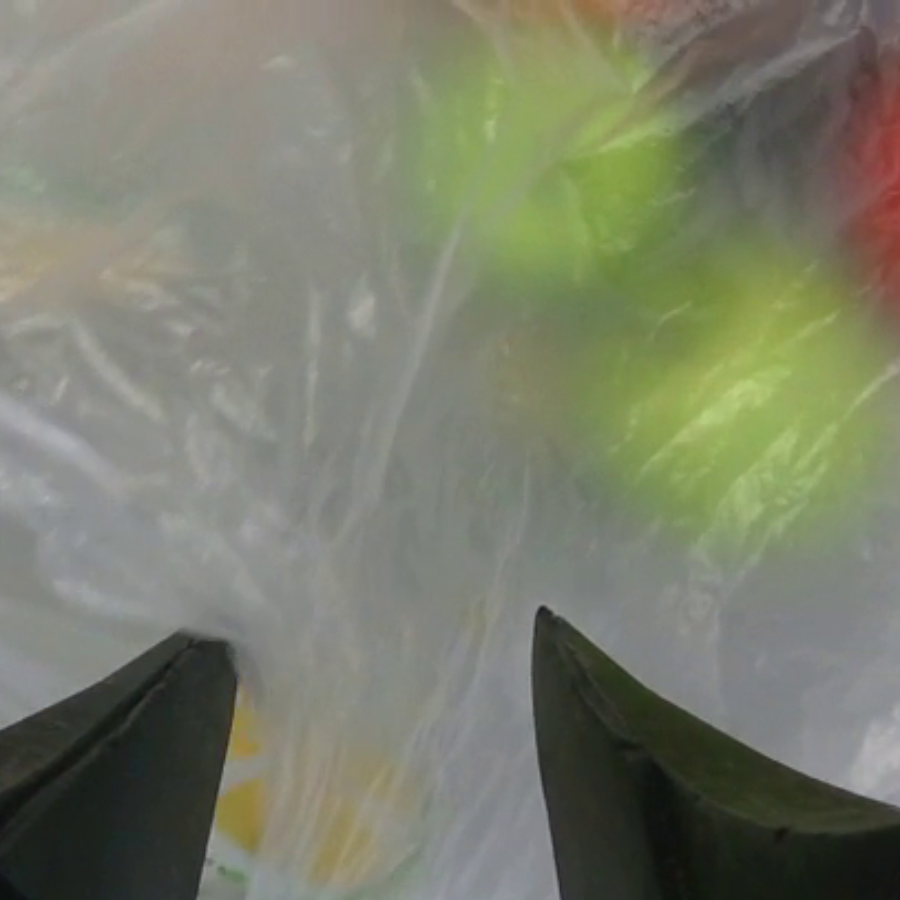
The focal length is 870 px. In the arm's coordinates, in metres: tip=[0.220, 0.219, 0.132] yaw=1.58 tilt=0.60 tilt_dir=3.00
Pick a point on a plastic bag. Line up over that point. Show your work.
Plastic bag: pixel (111, 330)
Spot straight below the gripper: (358, 474)
Gap right in the picture ≈ -0.070 m
Gap up in the picture ≈ 0.045 m
Picture right, in the arm's axes = (cos(yaw), sin(yaw)) = (cos(1.58), sin(1.58)) = (-0.009, 1.000)
Picture up, in the arm's axes = (-sin(yaw), cos(yaw)) = (-1.000, -0.009)
Move = gap right · picture right + gap up · picture up = -0.070 · (-0.009, 1.000) + 0.045 · (-1.000, -0.009) = (-0.044, -0.070) m
Goal = tip + move = (0.220, 0.219) + (-0.044, -0.070) = (0.176, 0.149) m
Distance to move = √((-0.044)² + (-0.070)²) = 0.083 m
Lined up before moving (within 0.02 m)? 0.083 ≥ 0.02, so no
